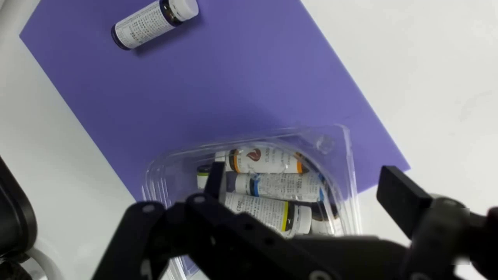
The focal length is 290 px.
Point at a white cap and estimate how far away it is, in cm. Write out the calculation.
Position in the image: (187, 14)
Endpoints: (172, 10), (198, 10)
Size in the image = 198 − 172 = 26 px
True size ≈ 2.1 cm
Distance = focal length × true size ÷ size in the image = 290 × 2.1 ÷ 26 = 23.4 cm
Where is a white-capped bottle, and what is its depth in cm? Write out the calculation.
Position in the image: (248, 160)
Endpoints: (215, 159), (299, 159)
Size in the image = 299 − 215 = 84 px
True size ≈ 7.3 cm
Distance = focal length × true size ÷ size in the image = 290 × 7.3 ÷ 84 = 25.2 cm
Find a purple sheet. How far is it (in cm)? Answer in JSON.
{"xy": [241, 73], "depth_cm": 24.8}
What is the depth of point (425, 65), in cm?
20.2
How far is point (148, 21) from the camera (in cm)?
23.6
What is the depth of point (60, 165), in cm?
35.8
